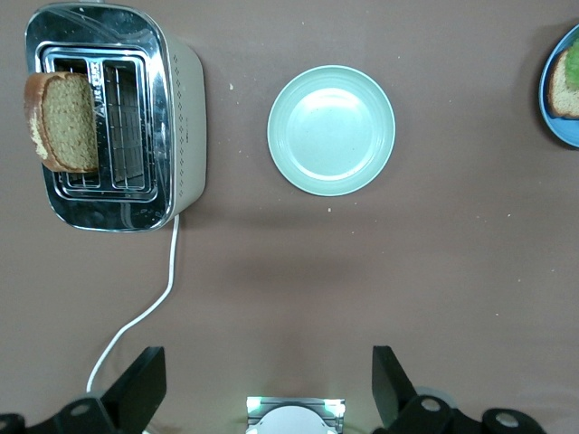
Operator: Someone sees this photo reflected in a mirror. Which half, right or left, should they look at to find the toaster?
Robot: right
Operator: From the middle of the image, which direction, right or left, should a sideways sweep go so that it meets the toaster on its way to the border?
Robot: left
